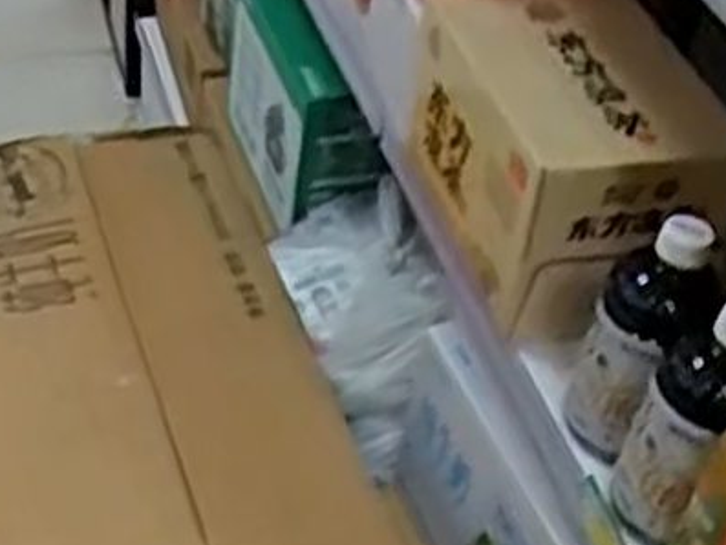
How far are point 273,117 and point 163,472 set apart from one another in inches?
22.69

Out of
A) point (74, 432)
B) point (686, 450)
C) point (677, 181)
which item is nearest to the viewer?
point (686, 450)

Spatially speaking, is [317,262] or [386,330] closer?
[386,330]

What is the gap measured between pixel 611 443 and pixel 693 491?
104 millimetres

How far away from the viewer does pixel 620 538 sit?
898 millimetres

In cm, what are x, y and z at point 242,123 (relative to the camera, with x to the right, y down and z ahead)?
(-13.9, -17.2, 163.8)

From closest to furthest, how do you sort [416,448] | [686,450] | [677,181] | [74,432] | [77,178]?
[686,450]
[677,181]
[74,432]
[416,448]
[77,178]

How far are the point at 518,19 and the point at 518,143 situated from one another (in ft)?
0.50

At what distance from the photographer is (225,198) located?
1388mm

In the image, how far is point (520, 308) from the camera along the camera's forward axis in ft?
3.31

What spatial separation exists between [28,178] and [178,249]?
0.571 ft

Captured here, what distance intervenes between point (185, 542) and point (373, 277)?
0.49 metres

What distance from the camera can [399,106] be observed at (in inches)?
45.66

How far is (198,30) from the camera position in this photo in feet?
6.59

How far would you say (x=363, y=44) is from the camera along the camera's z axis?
1259mm

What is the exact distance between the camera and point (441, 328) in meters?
1.20

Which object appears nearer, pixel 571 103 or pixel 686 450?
pixel 686 450

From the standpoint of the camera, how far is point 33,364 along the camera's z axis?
116.4 cm

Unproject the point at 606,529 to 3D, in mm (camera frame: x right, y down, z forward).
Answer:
(155, 165, 919)

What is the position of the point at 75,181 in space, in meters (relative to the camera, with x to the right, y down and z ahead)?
(-0.276, -0.088, 1.354)

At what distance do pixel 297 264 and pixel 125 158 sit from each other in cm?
22.3

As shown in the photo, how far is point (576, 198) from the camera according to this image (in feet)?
3.12
